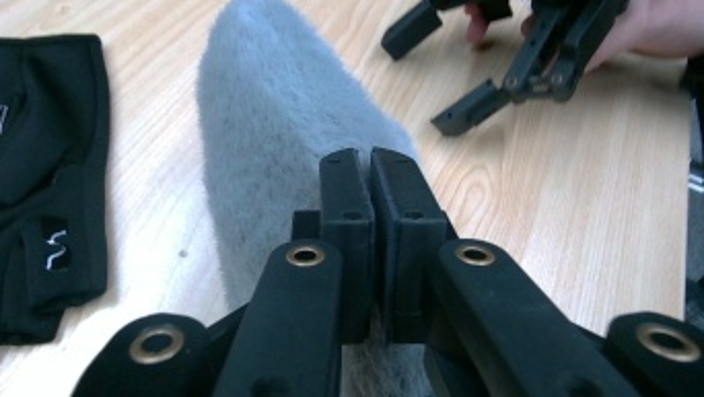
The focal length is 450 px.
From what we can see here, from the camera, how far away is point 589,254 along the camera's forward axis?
0.243 m

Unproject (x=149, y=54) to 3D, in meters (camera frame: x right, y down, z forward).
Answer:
(-0.133, -0.094, 0.285)

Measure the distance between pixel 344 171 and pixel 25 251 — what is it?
16.7cm

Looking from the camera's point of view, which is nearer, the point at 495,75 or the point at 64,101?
the point at 64,101

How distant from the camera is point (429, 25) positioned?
0.291 m

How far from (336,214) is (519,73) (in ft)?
0.628

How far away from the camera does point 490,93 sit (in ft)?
0.803

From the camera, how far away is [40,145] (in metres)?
0.212

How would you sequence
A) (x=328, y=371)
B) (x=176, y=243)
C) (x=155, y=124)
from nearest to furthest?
1. (x=328, y=371)
2. (x=176, y=243)
3. (x=155, y=124)

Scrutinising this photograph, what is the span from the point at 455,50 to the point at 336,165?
250mm

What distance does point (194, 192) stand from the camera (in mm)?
233

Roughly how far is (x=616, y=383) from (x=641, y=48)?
27.9 cm

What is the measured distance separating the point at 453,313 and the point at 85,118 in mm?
238

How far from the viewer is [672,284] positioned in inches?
9.38

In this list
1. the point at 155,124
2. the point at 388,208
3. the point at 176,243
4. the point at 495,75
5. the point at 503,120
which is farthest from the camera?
the point at 495,75

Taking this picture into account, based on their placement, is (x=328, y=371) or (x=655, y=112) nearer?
(x=328, y=371)

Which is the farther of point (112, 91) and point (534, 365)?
point (112, 91)

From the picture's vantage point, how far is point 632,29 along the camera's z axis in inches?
9.85

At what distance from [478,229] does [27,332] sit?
215 millimetres

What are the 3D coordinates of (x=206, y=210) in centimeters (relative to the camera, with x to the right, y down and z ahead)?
(-7.5, 0.6, 22.8)

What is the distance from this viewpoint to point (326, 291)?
2.69 inches

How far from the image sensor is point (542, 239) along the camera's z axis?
24.4 centimetres

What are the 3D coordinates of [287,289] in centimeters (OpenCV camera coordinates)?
(-1.0, 1.4, 6.9)
